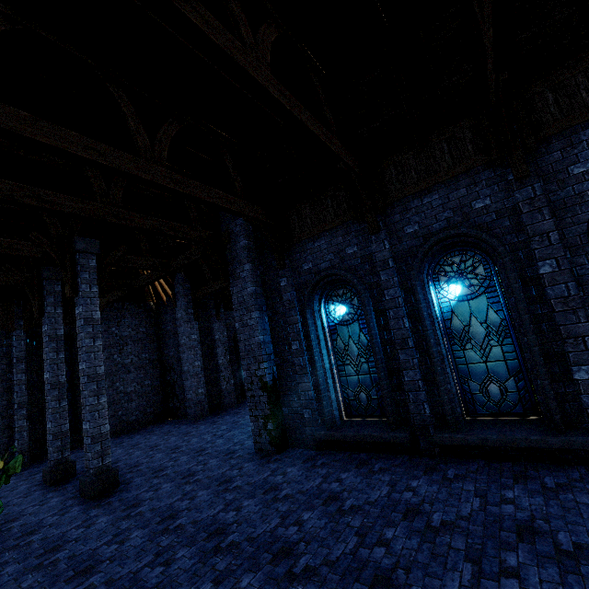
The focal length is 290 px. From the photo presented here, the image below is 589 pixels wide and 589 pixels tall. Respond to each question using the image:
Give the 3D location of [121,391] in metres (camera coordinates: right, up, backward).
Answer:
(-9.37, -5.27, -15.99)

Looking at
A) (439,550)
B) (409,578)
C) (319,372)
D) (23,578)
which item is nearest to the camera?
(409,578)

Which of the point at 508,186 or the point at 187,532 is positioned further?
the point at 508,186

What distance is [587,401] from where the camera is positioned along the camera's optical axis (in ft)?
16.8

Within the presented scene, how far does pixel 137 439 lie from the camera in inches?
538

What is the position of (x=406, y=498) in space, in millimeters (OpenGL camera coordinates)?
(1964, -3580, -5172)

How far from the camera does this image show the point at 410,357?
6809 millimetres

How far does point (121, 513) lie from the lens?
21.5ft

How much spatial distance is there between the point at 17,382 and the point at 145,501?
10.3 metres

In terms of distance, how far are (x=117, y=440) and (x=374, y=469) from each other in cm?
1335

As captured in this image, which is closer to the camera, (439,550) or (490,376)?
(439,550)

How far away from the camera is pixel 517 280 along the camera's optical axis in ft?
18.3

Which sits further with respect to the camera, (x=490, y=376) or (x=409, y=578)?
(x=490, y=376)

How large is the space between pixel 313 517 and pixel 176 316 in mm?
14010

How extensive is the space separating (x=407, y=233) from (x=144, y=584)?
26.0 feet

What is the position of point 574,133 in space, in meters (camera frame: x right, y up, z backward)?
(5.10, 2.92, -5.36)

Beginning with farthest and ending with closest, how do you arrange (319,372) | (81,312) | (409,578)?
(81,312) → (319,372) → (409,578)

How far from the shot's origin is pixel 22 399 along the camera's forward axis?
12742 mm

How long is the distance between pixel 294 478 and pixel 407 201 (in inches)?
275

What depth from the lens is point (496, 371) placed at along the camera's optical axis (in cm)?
624

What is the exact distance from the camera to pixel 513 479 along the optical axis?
5125 mm

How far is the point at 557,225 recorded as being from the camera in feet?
17.9

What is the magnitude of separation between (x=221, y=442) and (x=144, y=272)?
11.3 metres
